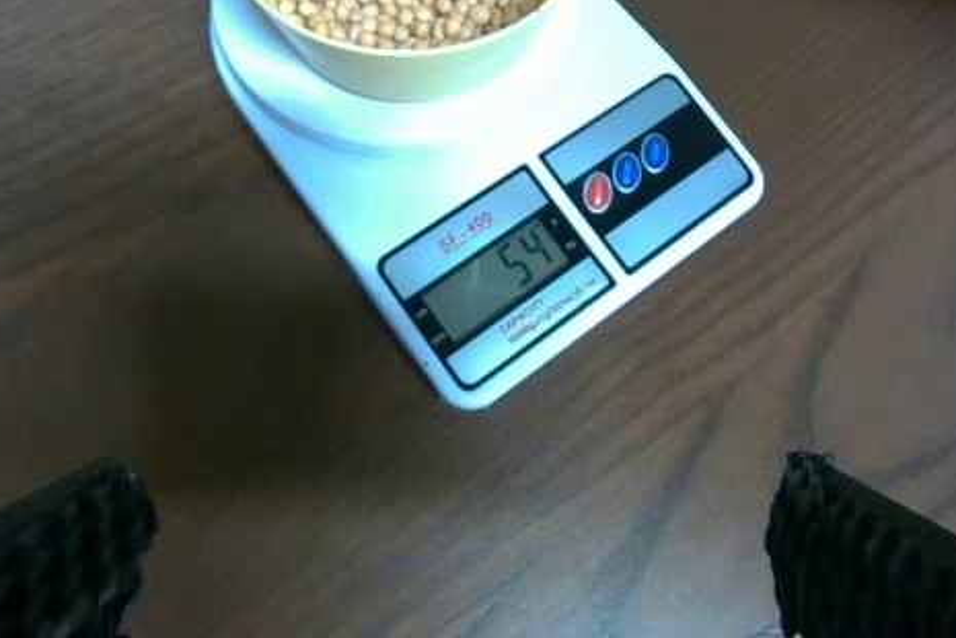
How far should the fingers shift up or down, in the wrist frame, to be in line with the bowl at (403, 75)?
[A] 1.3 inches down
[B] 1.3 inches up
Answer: [B]
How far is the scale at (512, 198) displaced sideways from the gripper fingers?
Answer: 0.7 inches right
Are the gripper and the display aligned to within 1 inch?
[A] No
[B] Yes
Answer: [A]
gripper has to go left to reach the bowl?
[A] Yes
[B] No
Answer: [A]
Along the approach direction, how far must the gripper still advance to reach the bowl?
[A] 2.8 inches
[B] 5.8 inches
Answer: [B]
